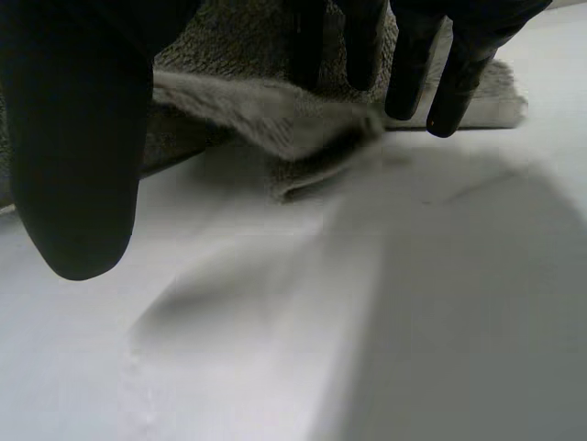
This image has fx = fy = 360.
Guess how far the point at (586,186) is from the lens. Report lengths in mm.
Maybe 140 millimeters.
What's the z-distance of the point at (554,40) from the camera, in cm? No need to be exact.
31 centimeters from the camera.
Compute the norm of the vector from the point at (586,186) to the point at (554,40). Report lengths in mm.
About 246 millimeters, straight-line.
